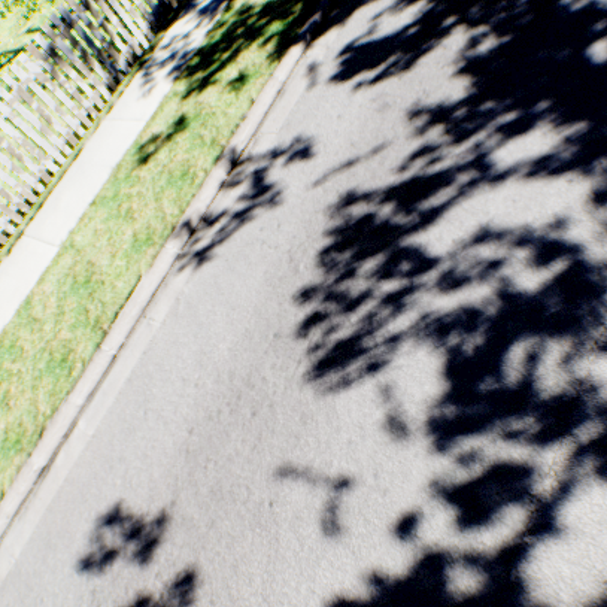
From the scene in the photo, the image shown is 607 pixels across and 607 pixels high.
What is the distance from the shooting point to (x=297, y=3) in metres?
7.15

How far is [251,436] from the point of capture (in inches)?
158

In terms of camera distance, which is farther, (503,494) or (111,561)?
(111,561)

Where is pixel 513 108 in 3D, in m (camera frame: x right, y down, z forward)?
(1.96, -1.78, 4.55)

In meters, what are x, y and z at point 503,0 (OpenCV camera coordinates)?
(2.15, -3.18, 5.38)

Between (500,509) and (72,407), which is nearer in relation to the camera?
(500,509)

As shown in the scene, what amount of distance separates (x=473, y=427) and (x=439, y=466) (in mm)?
365

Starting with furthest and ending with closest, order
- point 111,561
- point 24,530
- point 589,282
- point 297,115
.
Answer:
point 297,115 > point 24,530 > point 111,561 > point 589,282

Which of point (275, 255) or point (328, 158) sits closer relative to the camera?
point (275, 255)

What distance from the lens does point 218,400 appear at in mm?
4382

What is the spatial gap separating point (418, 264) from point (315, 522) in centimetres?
228

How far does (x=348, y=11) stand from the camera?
264 inches

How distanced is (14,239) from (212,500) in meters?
5.68

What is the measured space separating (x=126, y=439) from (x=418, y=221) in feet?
11.4

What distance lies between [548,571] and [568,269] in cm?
212

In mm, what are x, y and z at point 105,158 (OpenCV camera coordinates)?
(-2885, -2067, 7480)

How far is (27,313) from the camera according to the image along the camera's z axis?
6348 millimetres

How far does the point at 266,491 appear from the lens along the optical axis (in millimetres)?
3687

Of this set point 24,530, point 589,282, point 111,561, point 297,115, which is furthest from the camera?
point 297,115

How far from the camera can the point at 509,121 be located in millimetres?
4494

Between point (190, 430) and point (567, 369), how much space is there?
318 cm

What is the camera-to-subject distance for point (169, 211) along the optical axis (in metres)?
6.06

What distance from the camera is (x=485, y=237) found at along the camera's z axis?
3.98 m
